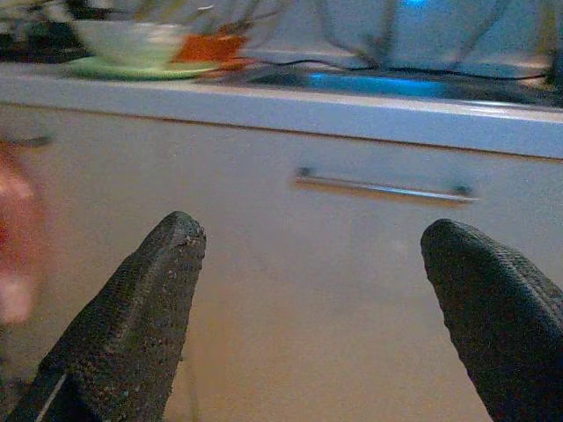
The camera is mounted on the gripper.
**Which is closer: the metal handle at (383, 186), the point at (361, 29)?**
The metal handle at (383, 186).

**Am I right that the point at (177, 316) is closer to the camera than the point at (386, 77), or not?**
Yes.

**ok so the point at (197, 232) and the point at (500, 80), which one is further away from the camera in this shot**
The point at (500, 80).

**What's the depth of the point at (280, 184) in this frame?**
Approx. 17.7 in.

